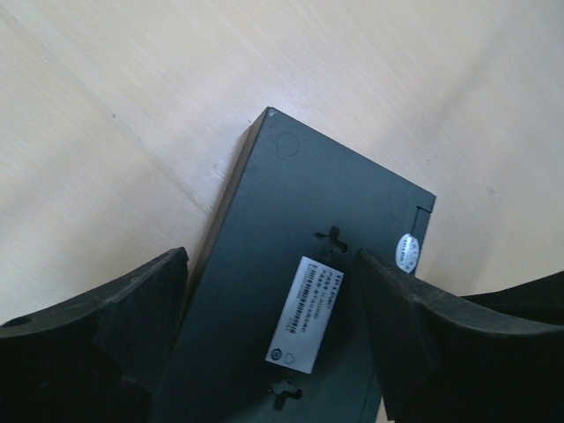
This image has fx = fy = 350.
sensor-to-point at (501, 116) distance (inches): 9.5
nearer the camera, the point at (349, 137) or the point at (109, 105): point at (109, 105)
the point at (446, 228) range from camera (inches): 8.5
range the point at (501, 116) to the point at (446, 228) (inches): 3.9
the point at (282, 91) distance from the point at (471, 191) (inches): 5.5
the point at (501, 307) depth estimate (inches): 5.6
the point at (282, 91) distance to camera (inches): 7.1
